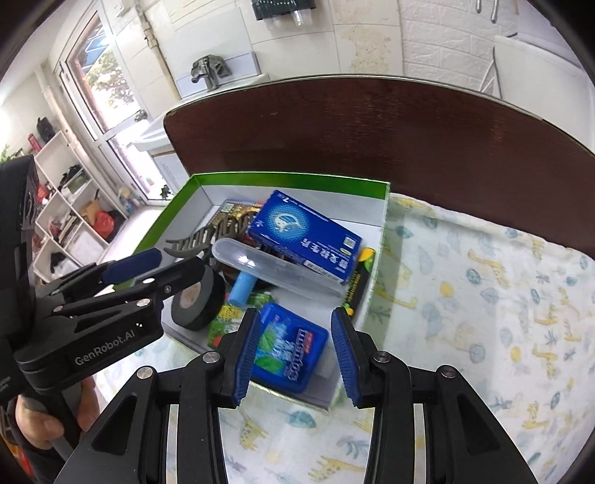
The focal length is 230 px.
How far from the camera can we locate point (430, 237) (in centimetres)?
23.2

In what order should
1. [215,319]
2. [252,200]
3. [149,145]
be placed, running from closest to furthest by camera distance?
1. [215,319]
2. [252,200]
3. [149,145]

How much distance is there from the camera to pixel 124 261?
143 mm

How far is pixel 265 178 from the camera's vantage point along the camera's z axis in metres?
0.260

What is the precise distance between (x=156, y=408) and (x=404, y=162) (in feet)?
0.865

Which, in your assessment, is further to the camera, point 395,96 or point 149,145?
point 149,145

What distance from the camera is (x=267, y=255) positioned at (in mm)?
217

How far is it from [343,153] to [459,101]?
0.137 meters

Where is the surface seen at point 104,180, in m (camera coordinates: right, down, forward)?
(-1.622, -0.625, 1.366)

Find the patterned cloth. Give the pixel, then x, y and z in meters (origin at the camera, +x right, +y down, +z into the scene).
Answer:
(483, 298), at (0.196, 0.046, 0.176)

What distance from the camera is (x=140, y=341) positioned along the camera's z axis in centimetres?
7.6

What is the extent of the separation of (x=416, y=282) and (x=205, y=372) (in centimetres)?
20.8

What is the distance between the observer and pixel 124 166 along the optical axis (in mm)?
1395

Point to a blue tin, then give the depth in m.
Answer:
(290, 346), 0.142 m

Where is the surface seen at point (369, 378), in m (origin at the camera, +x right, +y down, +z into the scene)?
(0.026, 0.044, 0.070)

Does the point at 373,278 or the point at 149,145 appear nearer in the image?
the point at 373,278

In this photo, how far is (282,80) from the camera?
18.0 cm

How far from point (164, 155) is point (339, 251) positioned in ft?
2.399

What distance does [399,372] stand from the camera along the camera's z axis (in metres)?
0.067
